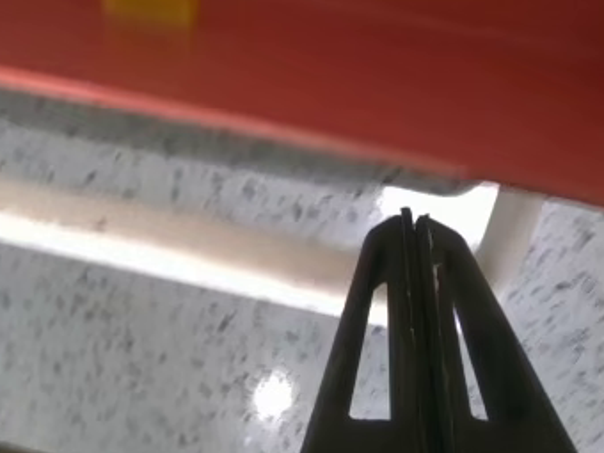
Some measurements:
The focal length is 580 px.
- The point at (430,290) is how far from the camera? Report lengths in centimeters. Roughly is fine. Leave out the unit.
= 10
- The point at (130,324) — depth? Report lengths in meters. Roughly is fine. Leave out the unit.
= 0.20
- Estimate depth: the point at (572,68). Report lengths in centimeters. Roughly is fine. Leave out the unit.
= 12
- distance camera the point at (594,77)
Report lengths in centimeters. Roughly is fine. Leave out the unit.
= 12
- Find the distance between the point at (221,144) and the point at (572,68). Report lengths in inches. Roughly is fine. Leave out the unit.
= 3
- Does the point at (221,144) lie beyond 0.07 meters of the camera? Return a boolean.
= True
